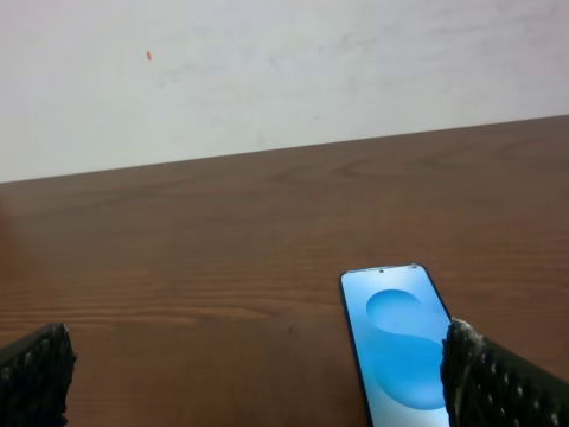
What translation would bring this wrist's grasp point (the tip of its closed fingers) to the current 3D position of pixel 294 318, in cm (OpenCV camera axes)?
(1.4, 5.1, 21.9)

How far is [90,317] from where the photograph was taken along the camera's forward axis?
341 millimetres

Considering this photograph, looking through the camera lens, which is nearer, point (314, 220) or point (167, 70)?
point (314, 220)

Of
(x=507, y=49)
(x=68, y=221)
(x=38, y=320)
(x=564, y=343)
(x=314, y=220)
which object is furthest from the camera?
(x=507, y=49)

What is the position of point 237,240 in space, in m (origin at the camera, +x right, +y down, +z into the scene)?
(-0.051, 0.029, 0.415)

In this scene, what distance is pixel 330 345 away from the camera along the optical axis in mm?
288

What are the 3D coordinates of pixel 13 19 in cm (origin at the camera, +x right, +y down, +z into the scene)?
(-37.0, -26.5, 50.2)

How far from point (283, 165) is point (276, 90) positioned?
0.109 metres

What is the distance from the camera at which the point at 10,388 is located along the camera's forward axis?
0.229 feet

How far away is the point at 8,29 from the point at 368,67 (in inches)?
19.69

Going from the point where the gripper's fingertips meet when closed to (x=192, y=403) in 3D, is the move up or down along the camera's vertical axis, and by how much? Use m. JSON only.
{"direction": "down", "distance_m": 0.096}

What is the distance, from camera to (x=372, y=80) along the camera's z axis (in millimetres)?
550

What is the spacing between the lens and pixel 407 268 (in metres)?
0.334

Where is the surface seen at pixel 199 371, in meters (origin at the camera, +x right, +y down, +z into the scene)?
(-0.063, 0.117, 0.281)

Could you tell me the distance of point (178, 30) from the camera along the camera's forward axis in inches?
20.11

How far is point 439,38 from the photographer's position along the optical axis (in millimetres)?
523

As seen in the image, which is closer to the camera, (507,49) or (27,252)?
(27,252)

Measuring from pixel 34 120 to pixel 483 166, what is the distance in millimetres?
643

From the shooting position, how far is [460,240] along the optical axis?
14.69 inches

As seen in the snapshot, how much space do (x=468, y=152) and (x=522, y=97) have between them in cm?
13.8

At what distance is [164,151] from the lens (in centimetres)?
60.3

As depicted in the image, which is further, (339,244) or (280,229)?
(280,229)

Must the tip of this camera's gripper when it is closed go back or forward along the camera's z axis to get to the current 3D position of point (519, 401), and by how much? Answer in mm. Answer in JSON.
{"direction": "back", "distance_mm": 21}

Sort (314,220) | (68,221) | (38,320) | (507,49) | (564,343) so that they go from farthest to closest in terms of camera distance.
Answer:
(507,49)
(68,221)
(314,220)
(38,320)
(564,343)

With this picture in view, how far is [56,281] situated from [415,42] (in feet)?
1.743

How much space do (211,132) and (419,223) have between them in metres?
0.339

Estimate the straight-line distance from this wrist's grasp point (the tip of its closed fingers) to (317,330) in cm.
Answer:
21.7
